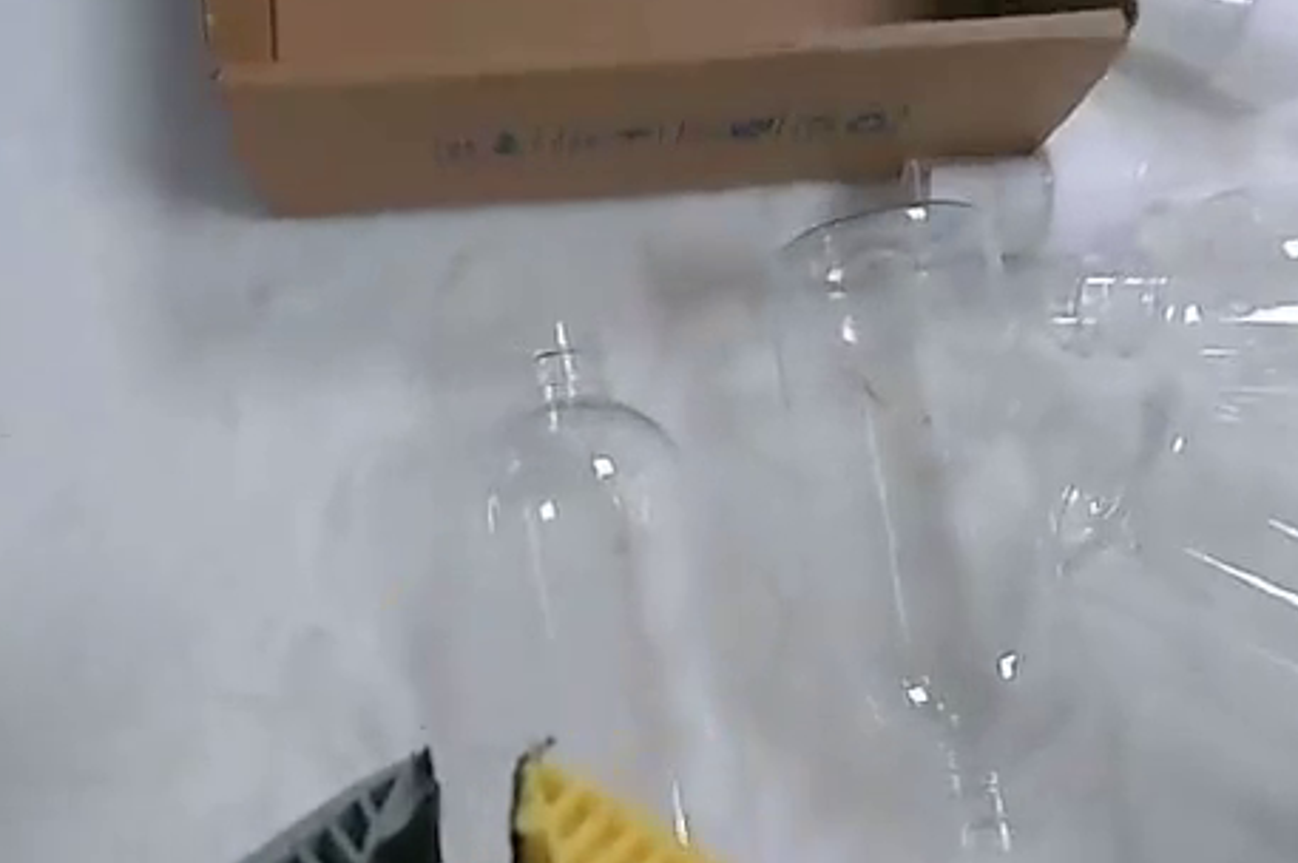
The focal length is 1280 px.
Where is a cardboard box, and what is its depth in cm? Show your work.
Pixel: (666, 123)
Opposite edges: (208, 41), (1126, 41)
Apparent span = 1126 - 208 = 918 px
True span ~ 16.3 cm
Distance from the camera = focal length * true span / apparent span = 1280 * 16.3 / 918 = 22.7 cm
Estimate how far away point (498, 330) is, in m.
0.27
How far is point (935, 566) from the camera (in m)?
0.26
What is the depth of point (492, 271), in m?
0.27
